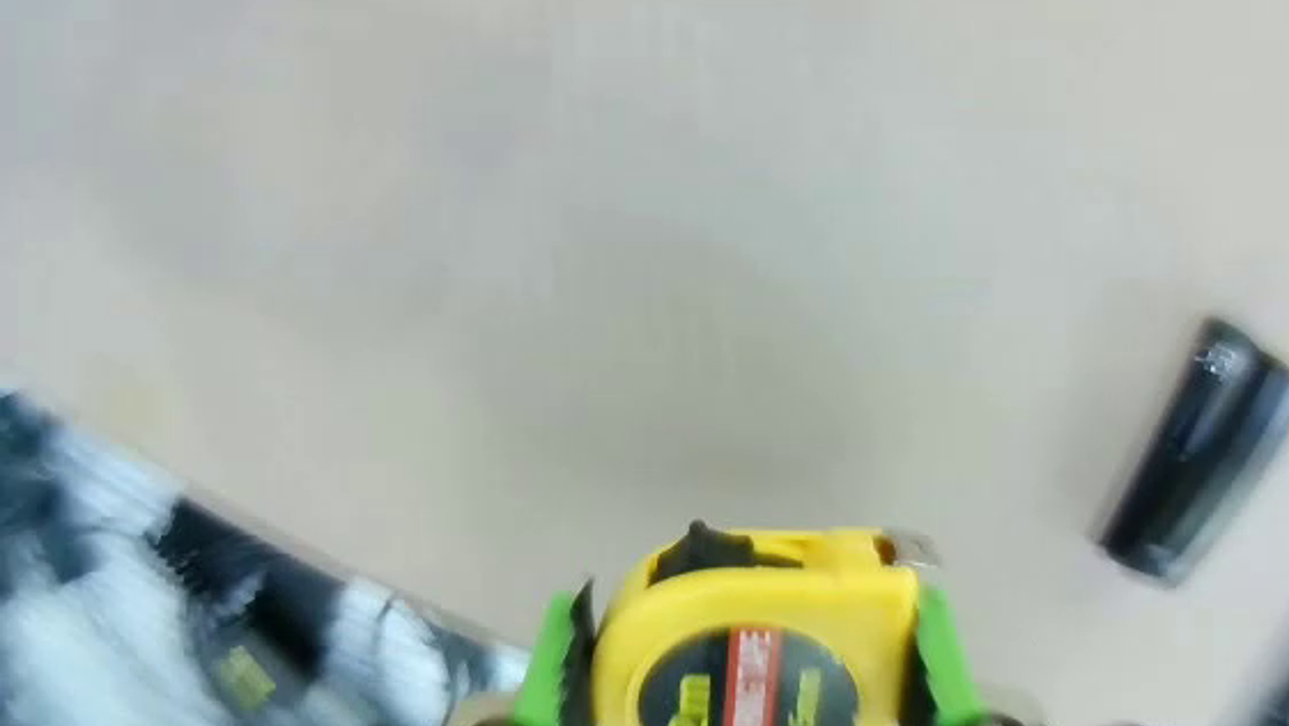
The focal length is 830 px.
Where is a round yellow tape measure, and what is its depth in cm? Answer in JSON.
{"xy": [752, 649], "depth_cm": 13.4}
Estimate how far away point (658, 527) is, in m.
0.343
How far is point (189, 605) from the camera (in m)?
0.480
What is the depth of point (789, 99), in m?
0.299
